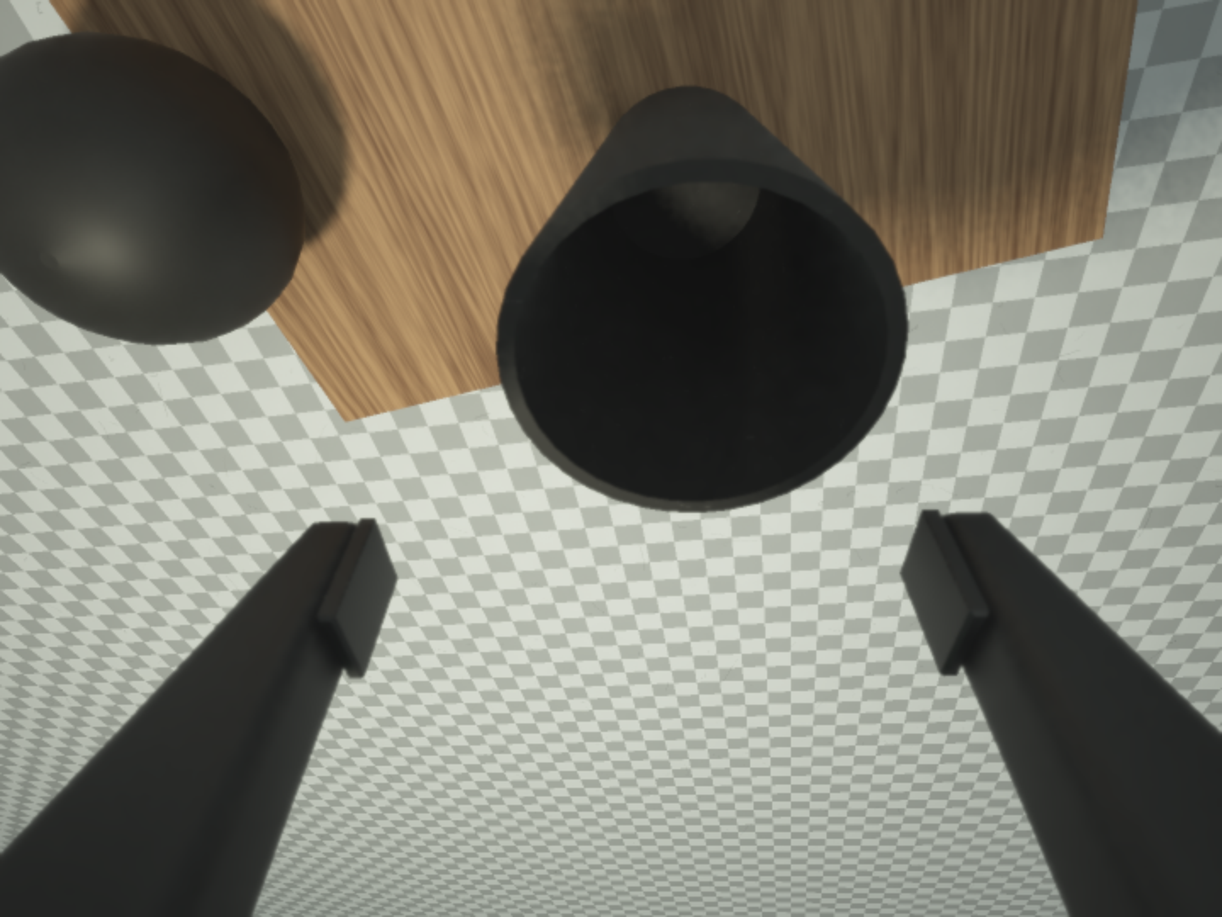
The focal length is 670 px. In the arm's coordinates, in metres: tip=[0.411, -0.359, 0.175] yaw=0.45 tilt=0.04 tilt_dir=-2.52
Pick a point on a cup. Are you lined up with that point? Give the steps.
Cup: pixel (700, 316)
Spot straight below the gripper: (653, 228)
Error right in the image ≈ 0.012 m
Error up in the image ≈ -0.011 m
Image right, in the arm's axes = (cos(yaw), sin(yaw)) = (cos(0.45), sin(0.45)) = (0.900, 0.435)
Image up, in the arm's axes = (-sin(yaw), cos(yaw)) = (-0.435, 0.900)
Move = error right * image right + error up * image up = 0.012 * (0.900, 0.435) + (-0.011) * (-0.435, 0.900) = (0.016, -0.005) m
New position = tip + move = (0.411, -0.359) + (0.016, -0.005) = (0.427, -0.364) m
Length of the move = sqrt(0.016^2 + (-0.005)^2) = 0.017 m
Lined up (within 0.02 m)? 0.017 < 0.02, so yes
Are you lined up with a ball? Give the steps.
Ball: pixel (141, 191)
Spot straight below the gripper: (653, 228)
Error right in the image ≈ -0.097 m
Error up in the image ≈ 0.030 m
Image right, in the arm's axes = (cos(yaw), sin(yaw)) = (cos(0.45), sin(0.45)) = (0.900, 0.435)
Image up, in the arm's axes = (-sin(yaw), cos(yaw)) = (-0.435, 0.900)
Move = error right * image right + error up * image up = -0.097 * (0.900, 0.435) + 0.030 * (-0.435, 0.900) = (-0.100, -0.015) m
New position = tip + move = (0.411, -0.359) + (-0.100, -0.015) = (0.311, -0.374) m
Length of the move = sqrt((-0.100)^2 + (-0.015)^2) = 0.101 m
Lined up (within 0.02 m)? 0.101 >= 0.02, so no
